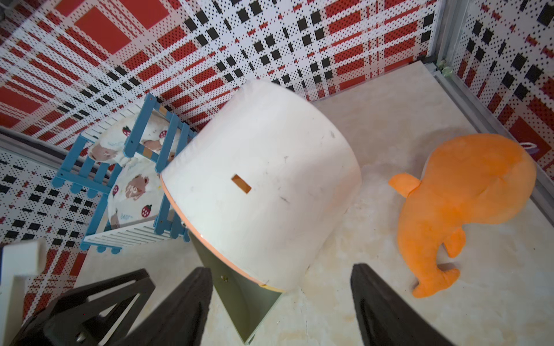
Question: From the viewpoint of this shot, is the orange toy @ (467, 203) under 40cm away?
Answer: yes

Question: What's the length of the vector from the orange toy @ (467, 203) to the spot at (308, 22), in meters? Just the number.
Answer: 0.426

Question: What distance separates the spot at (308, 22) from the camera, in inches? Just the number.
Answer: 16.8

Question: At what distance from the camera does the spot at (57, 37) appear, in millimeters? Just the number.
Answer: 410

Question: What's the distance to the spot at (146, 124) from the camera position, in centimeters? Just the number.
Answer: 45.6

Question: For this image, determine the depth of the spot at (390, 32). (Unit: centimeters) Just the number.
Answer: 44.3

